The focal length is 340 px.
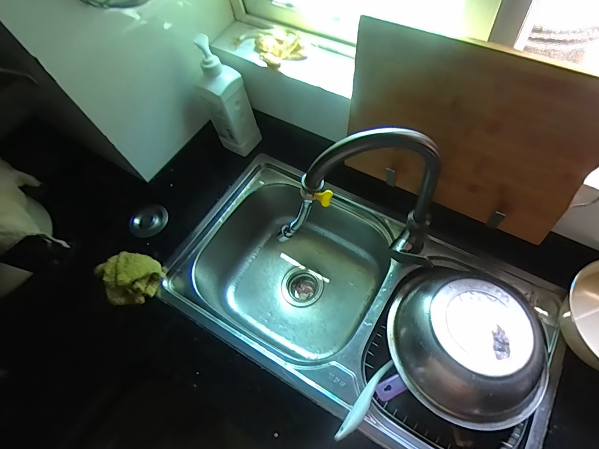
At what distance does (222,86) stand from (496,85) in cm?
52.5

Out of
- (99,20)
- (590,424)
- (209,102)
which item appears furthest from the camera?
(209,102)

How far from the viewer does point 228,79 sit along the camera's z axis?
74.4cm

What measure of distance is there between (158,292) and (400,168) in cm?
56.3

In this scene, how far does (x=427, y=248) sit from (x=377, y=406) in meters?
0.325

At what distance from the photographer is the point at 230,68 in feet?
2.456

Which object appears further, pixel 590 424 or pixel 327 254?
pixel 327 254

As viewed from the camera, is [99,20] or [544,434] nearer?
[544,434]

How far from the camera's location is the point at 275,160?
91.4 centimetres

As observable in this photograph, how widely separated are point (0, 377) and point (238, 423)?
46.0 cm

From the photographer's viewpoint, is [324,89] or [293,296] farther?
[293,296]

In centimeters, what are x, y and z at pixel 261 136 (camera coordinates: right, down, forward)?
(-9.4, -22.6, 90.2)

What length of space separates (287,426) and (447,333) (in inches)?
12.49

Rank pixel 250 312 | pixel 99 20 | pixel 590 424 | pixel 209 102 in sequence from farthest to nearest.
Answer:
pixel 250 312 → pixel 209 102 → pixel 99 20 → pixel 590 424

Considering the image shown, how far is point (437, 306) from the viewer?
568 mm

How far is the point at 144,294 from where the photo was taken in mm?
755

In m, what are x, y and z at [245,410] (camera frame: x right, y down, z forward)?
(-0.095, 0.335, 0.636)

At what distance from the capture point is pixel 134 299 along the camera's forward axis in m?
0.755

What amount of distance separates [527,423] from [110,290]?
821mm

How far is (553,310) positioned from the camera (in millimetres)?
608

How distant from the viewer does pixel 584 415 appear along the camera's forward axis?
1.695ft

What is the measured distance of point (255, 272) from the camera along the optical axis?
965mm

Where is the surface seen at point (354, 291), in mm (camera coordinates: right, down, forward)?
(143, 174, 883)
